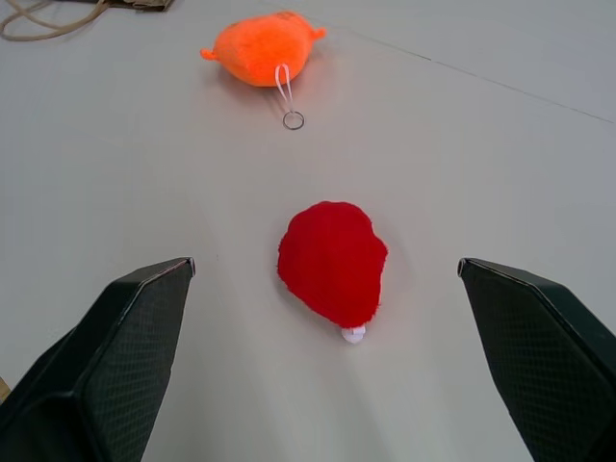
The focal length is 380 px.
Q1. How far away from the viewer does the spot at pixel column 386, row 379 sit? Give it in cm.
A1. 19.2

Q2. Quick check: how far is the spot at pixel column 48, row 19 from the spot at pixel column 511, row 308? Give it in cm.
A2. 54.8

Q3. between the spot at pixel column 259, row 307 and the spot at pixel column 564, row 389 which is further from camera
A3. spot at pixel column 259, row 307

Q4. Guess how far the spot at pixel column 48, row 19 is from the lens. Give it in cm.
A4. 43.2

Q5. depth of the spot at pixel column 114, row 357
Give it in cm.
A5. 6.2

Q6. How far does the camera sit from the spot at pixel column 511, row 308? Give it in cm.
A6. 7.8

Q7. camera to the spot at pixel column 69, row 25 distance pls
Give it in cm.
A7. 42.3

